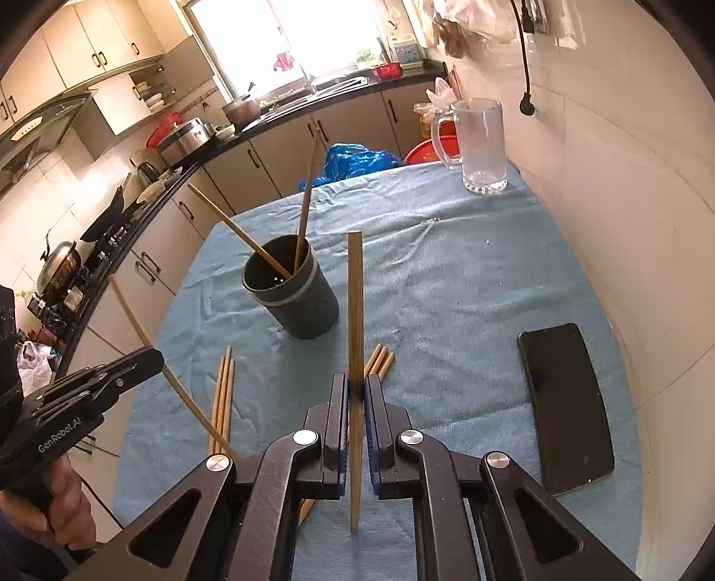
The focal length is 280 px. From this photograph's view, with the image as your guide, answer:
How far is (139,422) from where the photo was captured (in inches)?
12.28

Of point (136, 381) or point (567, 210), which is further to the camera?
point (567, 210)

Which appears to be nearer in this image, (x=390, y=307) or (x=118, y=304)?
(x=390, y=307)

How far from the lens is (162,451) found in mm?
271

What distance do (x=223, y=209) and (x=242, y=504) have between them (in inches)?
69.83

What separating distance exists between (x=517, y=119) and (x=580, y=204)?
1.025 feet

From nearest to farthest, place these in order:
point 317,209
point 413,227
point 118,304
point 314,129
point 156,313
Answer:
point 413,227, point 317,209, point 118,304, point 156,313, point 314,129

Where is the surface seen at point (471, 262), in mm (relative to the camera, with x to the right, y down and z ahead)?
(142, -36, 328)

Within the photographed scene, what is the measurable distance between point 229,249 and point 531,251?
54.0 cm

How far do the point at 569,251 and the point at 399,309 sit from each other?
0.246 m

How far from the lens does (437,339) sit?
27.8 centimetres

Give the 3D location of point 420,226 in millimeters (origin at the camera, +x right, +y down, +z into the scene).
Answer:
(92, -94, 395)

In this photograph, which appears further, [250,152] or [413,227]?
[250,152]

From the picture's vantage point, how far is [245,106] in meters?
1.394

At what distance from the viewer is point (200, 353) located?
1.211 ft

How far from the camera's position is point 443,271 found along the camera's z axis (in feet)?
1.093

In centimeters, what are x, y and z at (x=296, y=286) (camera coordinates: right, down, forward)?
(-5.9, -0.4, 26.4)

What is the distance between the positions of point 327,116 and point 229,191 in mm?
758

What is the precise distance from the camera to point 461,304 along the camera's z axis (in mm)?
295

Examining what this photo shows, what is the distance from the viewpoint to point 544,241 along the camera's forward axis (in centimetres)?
31.1

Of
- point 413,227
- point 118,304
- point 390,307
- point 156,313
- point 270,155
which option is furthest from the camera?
point 270,155

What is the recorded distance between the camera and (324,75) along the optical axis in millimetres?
1447

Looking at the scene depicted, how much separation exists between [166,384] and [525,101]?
2.854ft
